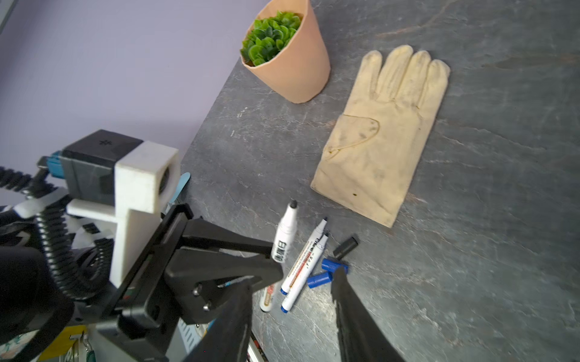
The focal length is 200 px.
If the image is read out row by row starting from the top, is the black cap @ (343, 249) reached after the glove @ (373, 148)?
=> yes
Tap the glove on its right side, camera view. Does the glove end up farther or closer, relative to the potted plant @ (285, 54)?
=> closer
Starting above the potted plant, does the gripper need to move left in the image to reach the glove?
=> no
